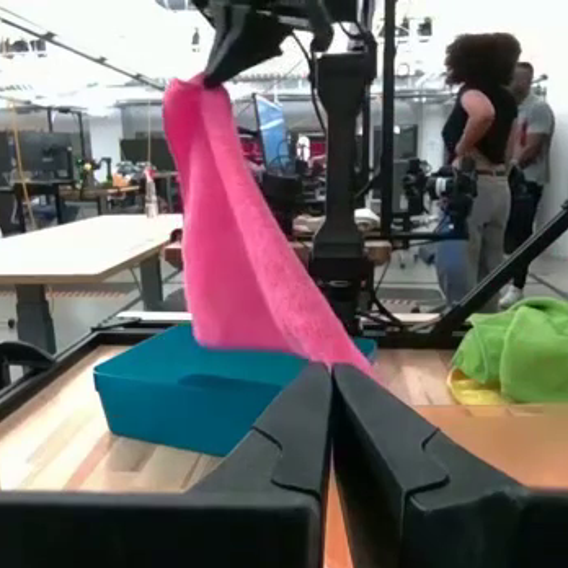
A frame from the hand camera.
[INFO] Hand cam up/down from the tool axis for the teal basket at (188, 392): down
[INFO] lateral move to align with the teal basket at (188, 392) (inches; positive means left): 3.8
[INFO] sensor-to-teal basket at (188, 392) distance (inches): 18.2
